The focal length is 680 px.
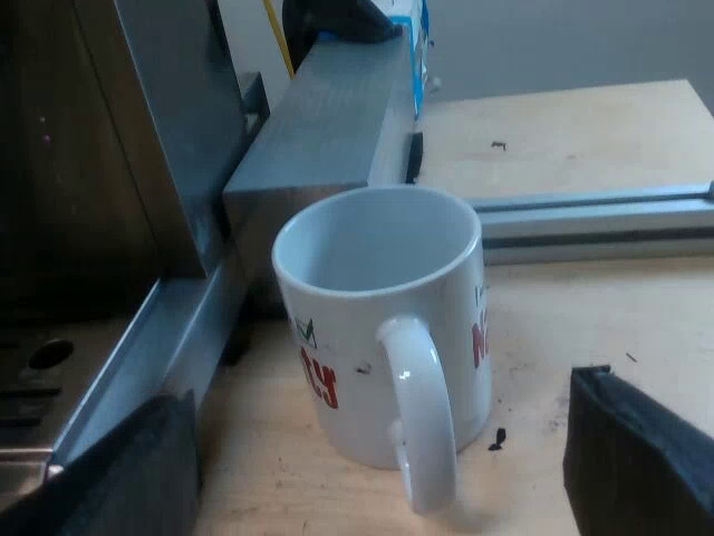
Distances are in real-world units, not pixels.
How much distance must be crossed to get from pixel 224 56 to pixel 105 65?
12.1cm

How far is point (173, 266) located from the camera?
33.6cm

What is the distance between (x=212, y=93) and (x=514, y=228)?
183 millimetres

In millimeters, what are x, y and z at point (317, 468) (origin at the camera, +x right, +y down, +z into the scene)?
(-21, 81, 296)

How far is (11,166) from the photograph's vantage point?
1.026 ft

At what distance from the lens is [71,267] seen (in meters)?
0.343

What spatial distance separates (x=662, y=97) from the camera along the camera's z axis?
56.7 cm

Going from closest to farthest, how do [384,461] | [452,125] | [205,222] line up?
[384,461], [205,222], [452,125]

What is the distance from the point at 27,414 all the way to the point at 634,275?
303 mm

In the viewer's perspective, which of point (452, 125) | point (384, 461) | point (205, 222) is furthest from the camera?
point (452, 125)

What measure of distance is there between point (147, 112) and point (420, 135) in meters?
0.309

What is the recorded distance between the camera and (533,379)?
320 mm

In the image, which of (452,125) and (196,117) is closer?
(196,117)

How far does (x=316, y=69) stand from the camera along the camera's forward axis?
512mm

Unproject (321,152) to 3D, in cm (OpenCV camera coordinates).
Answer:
(-2.5, -7.1, 38.0)

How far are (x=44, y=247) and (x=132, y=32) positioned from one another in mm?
119

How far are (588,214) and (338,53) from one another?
0.261 metres

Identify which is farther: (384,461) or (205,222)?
(205,222)

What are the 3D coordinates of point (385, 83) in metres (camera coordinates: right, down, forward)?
(0.013, -0.135, 0.467)

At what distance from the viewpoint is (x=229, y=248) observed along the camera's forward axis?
1.180 ft

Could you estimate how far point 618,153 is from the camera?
0.498m

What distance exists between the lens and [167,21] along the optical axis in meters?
0.318

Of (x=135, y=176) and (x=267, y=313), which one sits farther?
(x=267, y=313)
